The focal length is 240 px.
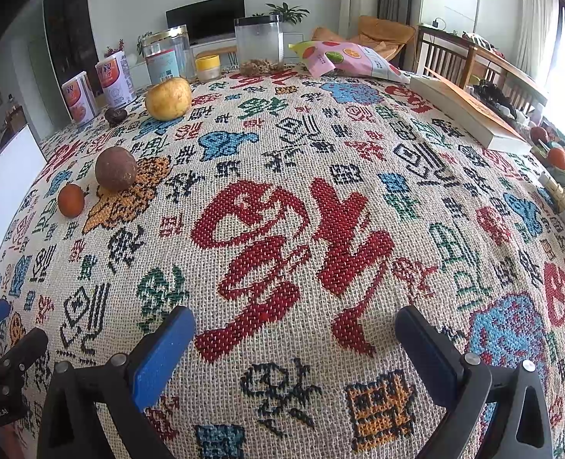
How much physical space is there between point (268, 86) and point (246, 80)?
58 mm

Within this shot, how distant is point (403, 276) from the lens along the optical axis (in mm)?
119

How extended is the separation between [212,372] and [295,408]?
4.1 cm

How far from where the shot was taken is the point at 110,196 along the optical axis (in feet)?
0.58

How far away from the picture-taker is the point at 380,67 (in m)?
0.32

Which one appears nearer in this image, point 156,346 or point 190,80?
point 156,346

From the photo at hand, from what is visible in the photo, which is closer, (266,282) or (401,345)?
(401,345)

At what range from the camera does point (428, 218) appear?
0.14 metres

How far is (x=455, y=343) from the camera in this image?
0.296ft

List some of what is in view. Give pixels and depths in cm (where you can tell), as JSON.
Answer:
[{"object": "sweet potato", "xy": [116, 168], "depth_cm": 15.3}, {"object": "orange fruit", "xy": [71, 200]}]

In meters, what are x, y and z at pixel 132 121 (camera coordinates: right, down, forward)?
(-0.229, -0.165, 0.283)

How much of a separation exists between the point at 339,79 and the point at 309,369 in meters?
0.40

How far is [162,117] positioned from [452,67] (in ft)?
6.65

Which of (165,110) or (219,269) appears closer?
(219,269)

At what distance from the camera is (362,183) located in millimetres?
167

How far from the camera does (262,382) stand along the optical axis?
0.298 ft

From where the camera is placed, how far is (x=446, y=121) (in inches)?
9.70

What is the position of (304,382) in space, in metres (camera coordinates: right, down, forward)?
(0.009, 0.068, 0.090)
